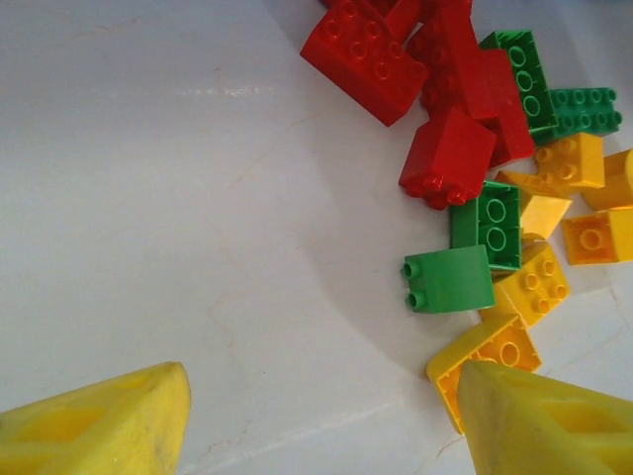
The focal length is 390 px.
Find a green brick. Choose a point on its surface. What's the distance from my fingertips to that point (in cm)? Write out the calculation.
Where the fingertips would meet: pixel (323, 381), depth ≈ 9.4 cm
Green brick: pixel (517, 42), depth ≈ 24.5 cm
Ahead = object depth - fingertip depth = 24.5 - 9.4 = 15.1 cm
Right of the fingertips ≈ 12.6 cm
Down from the fingertips ≈ -15.9 cm
Total distance = √(ahead² + right² + down²) = √(15.1² + 12.6² + (-15.9)²) = 25.3 cm
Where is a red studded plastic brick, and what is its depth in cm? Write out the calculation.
Location: (350, 47)
Opposite edges: (323, 20), (416, 96)
Apparent size = √((416 - 323)² + (96 - 20)²) = 120 px
True size ≈ 6.2 cm
Depth = focal length × true size / apparent size = 390 × 6.2 / 120 = 20.1 cm
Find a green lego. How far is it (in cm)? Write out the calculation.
Location: (449, 281)
Opposite edges: (409, 287), (489, 275)
Apparent size = √((489 - 409)² + (287 - 275)²) = 81 px
True size ≈ 4.1 cm
Depth = focal length × true size / apparent size = 390 × 4.1 / 81 = 19.7 cm
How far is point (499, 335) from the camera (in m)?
0.205
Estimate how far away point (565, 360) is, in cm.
24.6
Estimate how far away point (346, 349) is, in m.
0.196
